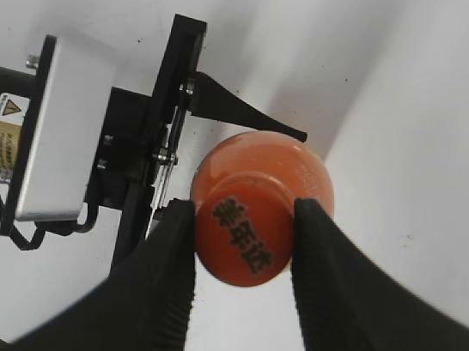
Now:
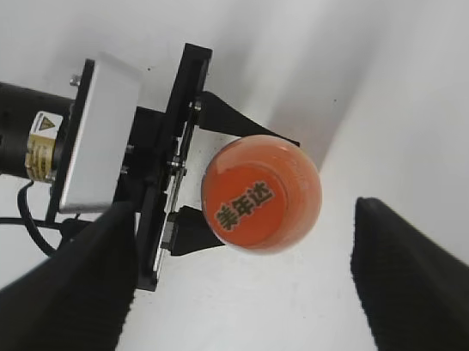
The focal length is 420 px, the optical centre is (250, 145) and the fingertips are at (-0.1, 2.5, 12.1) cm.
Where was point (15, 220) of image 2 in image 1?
out of view
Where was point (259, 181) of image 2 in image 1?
[260, 200]
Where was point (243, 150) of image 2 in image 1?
[241, 152]
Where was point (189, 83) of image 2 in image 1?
[179, 63]
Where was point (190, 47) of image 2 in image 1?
[180, 20]
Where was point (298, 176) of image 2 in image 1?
[308, 188]
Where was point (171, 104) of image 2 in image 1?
[158, 86]
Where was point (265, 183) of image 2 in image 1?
[268, 203]
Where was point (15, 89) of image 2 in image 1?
out of view
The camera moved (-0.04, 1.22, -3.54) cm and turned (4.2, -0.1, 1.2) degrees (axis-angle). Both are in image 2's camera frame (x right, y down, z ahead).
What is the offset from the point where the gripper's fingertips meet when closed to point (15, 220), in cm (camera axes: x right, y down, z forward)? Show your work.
Same point in image 1: out of view, so can't triangulate
Estimated depth: about 31.8 cm
Right of the camera: about -17.6 cm
Down from the camera: about 5.7 cm
From the fingertips = (right, down, depth) - fingertips = (-17.6, 5.7, 31.8) - (-0.1, 2.5, 12.1) = (-17.5, 3.2, 19.7) cm
Between the fingers? no
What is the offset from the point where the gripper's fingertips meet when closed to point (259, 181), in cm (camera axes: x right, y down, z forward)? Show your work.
Same point in image 1: (260, 200)
Lens distortion: small
Without the rotation = (260, 200) rotated by (-4.2, 0.1, -1.2) degrees = (262, 231)
Shift in y = 231 - 181 = 50 px
Pixels from centre = 231 - 145 = 86 px
Depth = (focal length * move down - pixels from centre * move ahead) / shift = (420 * 1.22 - 86 * (-3.54)) / 50 = (512.4 - (-304.44)) / 50 = 816.84 / 50 = 16.3 cm
Right of the camera = (x - centre x) * depth / focal length = (259 - 250) * 16.3 / 420 = 0.3 cm
Down from the camera = (y - centre y) * depth / focal length = (181 - 145) * 16.3 / 420 = 1.4 cm
From the fingertips = (right, down, depth) - fingertips = (0.3, 1.4, 16.3) - (-0.1, 2.5, 12.1) = (0.4, -1.1, 4.2) cm
Between the fingers? no
